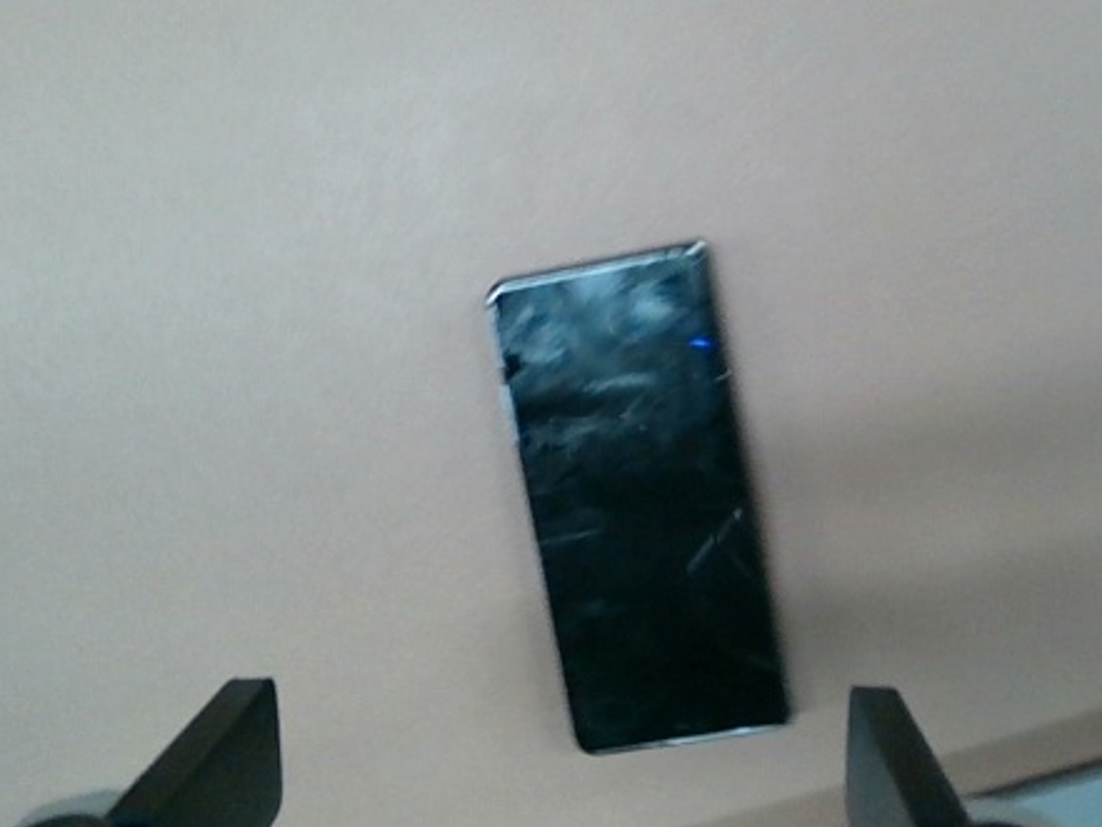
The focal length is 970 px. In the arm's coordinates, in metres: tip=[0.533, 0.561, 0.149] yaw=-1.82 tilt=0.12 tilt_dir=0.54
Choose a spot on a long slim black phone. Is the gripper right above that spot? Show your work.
Long slim black phone: pixel (615, 373)
Spot straight below the gripper: (636, 531)
Gap right in the picture ≈ -0.006 m
Gap up in the picture ≈ 0.050 m
Picture right, in the arm's axes = (cos(yaw), sin(yaw)) = (cos(-1.82), sin(-1.82)) = (-0.247, -0.969)
Picture up, in the arm's axes = (-sin(yaw), cos(yaw)) = (0.969, -0.247)
Move = gap right × picture right + gap up × picture up = -0.006 × (-0.247, -0.969) + 0.050 × (0.969, -0.247) = (0.050, -0.007) m
New position = tip + move = (0.533, 0.561) + (0.050, -0.007) = (0.583, 0.554) m
Length of the move = √(0.050² + (-0.007)²) = 0.050 m
Lined up (within 0.02 m)? 0.050 ≥ 0.02, so no
